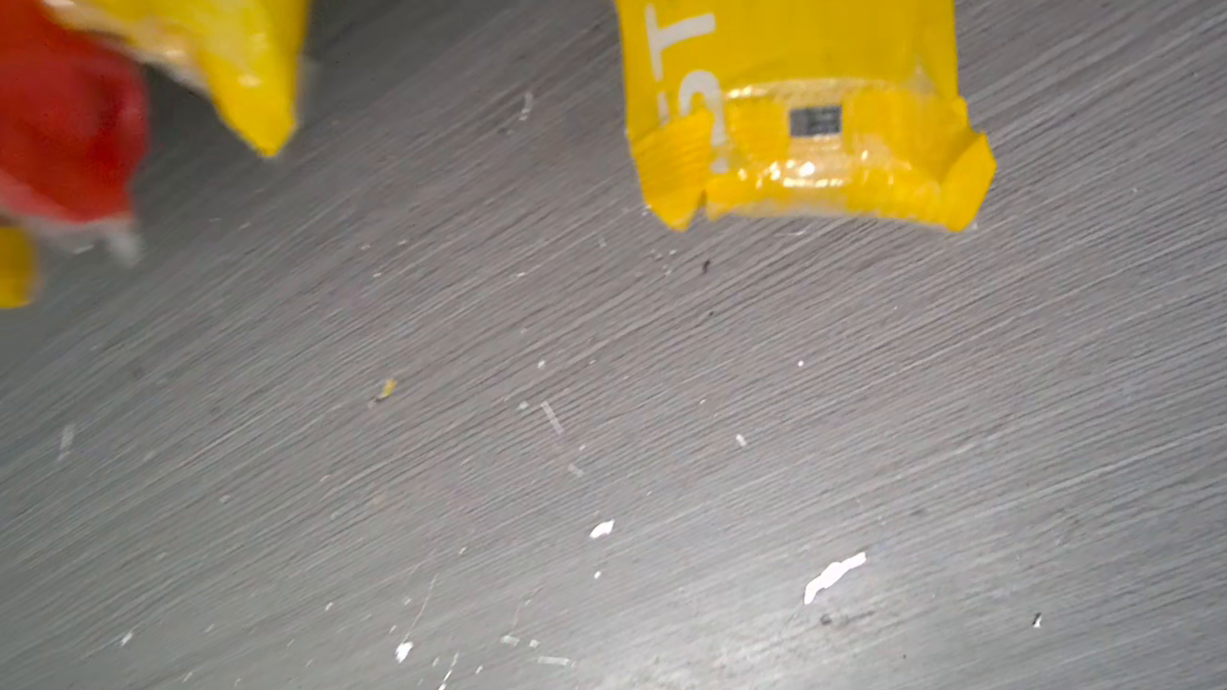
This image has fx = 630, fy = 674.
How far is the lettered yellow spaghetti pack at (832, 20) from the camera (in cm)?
11.8
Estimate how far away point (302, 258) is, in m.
0.324
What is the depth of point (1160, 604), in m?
0.262
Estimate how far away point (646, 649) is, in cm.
31.2
